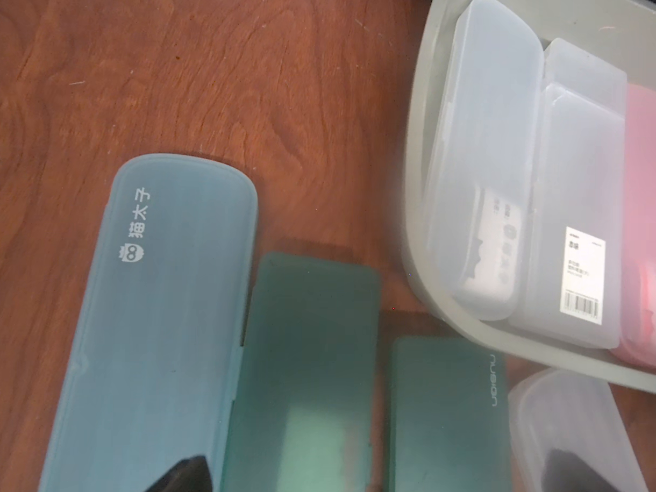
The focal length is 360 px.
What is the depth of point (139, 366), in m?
0.18
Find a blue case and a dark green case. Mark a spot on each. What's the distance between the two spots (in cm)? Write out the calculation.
Blue case: at (162, 322), depth ~ 18.3 cm
Dark green case: at (447, 461), depth ~ 19.3 cm
Gap in the image plane ~ 16.2 cm
Depth gap = 19.3 - 18.3 = 1.0 cm
Total distance = sqrt(gap in the image plane**2 + depth gap**2) = sqrt(16.2**2 + 1.0**2) = 16.2 cm
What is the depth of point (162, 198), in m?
0.19
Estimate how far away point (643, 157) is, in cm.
28.5
